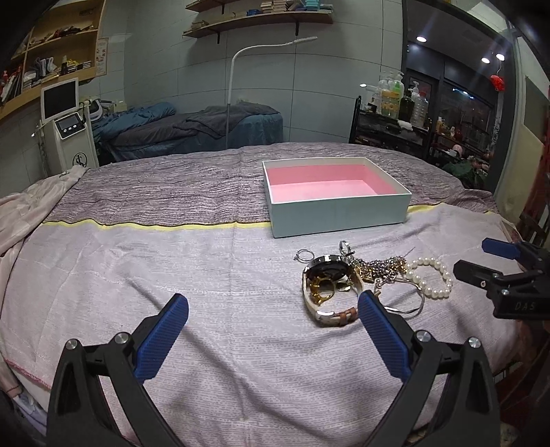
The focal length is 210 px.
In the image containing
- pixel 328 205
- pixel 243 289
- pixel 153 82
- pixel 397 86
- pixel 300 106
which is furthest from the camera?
pixel 153 82

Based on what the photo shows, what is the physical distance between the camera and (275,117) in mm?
1167

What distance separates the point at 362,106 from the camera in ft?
2.499

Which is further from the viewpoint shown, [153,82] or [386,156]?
[153,82]

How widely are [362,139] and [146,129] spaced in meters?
1.323

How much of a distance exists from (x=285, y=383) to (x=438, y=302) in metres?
0.172

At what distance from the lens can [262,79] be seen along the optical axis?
1.300 metres

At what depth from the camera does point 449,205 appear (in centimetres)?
29.6

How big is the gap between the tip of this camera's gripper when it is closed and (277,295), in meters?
0.066

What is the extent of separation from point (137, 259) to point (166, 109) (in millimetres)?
1987

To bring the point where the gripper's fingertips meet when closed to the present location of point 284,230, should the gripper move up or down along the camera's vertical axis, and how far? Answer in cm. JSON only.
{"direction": "up", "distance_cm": 3.7}

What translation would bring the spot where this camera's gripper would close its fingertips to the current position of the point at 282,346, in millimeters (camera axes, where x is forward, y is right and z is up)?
(22, 7, -57)

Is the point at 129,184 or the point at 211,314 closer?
the point at 211,314

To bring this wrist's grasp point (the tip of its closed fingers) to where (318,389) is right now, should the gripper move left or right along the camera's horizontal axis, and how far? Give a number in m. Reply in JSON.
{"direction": "right", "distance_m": 0.033}

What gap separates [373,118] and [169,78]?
79.50 inches

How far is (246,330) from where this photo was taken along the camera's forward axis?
16.4 cm

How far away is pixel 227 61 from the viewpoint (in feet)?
4.222

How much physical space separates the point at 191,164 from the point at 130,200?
0.586ft

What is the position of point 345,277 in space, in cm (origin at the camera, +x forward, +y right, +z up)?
(20.5, 7.4, -4.6)

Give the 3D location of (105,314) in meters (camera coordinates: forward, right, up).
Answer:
(0.154, -0.175, -0.085)

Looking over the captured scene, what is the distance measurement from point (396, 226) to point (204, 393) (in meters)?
0.300

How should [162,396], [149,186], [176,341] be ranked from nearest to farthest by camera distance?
1. [162,396]
2. [176,341]
3. [149,186]

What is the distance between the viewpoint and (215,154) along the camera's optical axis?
21.95 inches

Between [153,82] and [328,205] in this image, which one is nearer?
[328,205]

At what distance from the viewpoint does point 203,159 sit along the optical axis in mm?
526

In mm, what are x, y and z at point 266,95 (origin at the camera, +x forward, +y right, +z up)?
(1368, -58, 1049)

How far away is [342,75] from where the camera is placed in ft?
3.541
